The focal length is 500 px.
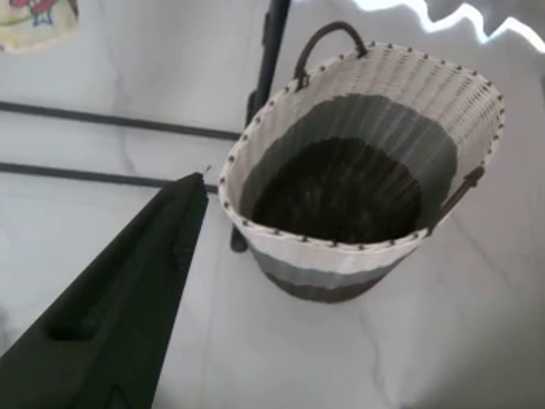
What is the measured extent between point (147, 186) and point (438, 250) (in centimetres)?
68.9

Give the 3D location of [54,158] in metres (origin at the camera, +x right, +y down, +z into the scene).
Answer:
(-0.453, -0.098, 1.151)

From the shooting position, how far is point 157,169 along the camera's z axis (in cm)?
117.3

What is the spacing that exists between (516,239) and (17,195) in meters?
1.15

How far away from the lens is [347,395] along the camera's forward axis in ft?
3.44

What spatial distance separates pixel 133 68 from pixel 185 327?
0.62 metres

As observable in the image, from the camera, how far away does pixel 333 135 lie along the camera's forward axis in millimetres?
1071

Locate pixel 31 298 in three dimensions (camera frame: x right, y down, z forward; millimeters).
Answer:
(-452, 178, 1044)

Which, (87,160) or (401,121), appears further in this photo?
(87,160)

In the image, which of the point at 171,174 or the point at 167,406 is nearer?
the point at 167,406

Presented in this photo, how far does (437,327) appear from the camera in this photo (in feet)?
3.68

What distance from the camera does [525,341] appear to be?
1.14m

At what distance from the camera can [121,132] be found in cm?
119.2

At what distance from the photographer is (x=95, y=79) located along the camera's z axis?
122.9 cm

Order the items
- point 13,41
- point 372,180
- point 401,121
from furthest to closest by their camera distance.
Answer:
point 372,180 > point 401,121 > point 13,41

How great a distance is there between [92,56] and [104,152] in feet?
0.82

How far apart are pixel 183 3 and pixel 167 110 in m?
0.32

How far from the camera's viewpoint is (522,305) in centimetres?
116.6

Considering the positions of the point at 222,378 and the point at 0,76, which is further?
the point at 0,76

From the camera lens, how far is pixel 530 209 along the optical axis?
1267 mm

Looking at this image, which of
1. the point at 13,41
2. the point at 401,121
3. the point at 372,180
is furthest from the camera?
the point at 372,180

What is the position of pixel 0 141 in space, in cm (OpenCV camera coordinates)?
(-55.9, -13.2, 114.8)

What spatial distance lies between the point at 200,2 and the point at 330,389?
100.7cm
